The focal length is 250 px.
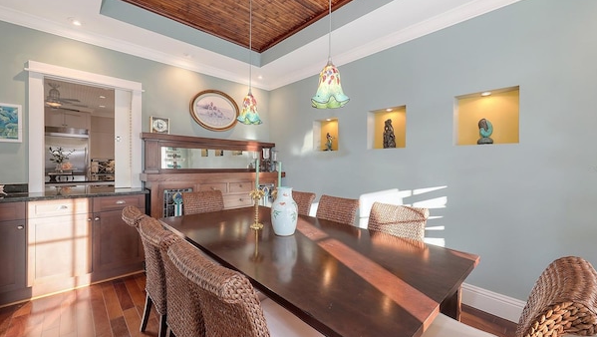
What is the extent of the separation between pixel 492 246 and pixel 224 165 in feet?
11.5

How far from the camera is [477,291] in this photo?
7.31 feet

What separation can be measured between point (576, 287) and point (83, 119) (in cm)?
877

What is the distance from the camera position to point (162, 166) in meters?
3.34

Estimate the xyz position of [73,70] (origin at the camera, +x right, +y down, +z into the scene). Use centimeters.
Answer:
(-252, -110, 280)

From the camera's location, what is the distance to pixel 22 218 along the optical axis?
228 centimetres

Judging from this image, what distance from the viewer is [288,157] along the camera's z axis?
418 centimetres

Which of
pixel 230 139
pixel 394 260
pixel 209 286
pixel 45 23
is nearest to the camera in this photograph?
pixel 209 286

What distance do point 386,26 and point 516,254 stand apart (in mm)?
2451

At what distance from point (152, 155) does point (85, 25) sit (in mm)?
1529

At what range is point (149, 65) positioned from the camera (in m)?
3.32

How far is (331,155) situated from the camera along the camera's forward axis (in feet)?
11.5

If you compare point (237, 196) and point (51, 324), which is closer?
point (51, 324)

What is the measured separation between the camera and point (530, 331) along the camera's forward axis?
2.19 feet

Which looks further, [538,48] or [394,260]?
[538,48]

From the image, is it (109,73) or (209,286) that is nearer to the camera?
(209,286)

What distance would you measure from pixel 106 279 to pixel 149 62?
8.82ft

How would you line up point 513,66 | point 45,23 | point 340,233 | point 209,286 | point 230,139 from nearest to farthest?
point 209,286
point 340,233
point 513,66
point 45,23
point 230,139

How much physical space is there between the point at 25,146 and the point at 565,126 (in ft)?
16.1

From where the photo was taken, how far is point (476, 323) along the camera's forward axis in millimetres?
2021

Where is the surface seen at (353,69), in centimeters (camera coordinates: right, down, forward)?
(71, -128, 319)

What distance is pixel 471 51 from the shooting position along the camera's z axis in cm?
226

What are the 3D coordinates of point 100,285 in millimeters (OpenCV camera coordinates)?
(-2075, 1225, 2610)
